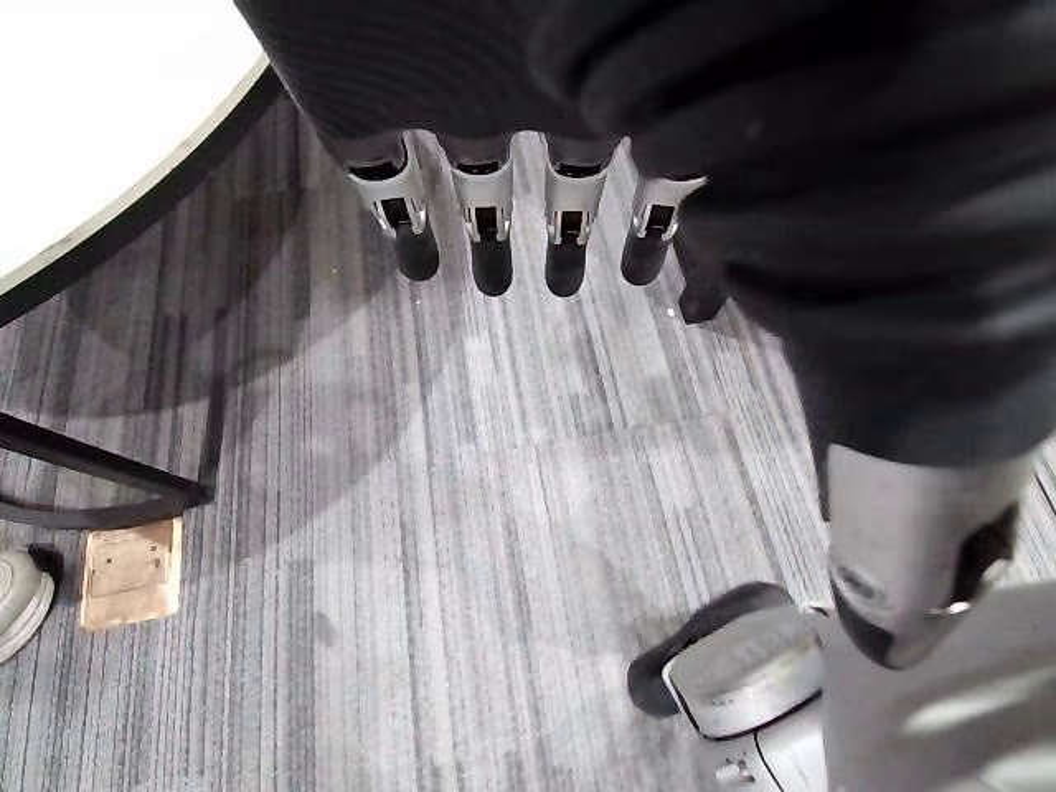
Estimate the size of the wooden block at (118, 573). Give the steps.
Real size ≈ 10.9 cm
Opposite edges: (83, 573), (180, 573)
Size in the image = 180 − 83 = 97 px
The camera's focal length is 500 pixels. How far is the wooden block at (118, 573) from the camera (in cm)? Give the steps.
Depth = focal length × real size ÷ size in the image = 500 × 10.9 ÷ 97 = 56.2 cm
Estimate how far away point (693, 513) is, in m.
0.567
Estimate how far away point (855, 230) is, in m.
0.052
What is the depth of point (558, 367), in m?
0.632
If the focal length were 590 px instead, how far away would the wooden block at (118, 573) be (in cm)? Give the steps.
Depth = focal length × real size ÷ size in the image = 590 × 10.9 ÷ 97 = 66.3 cm
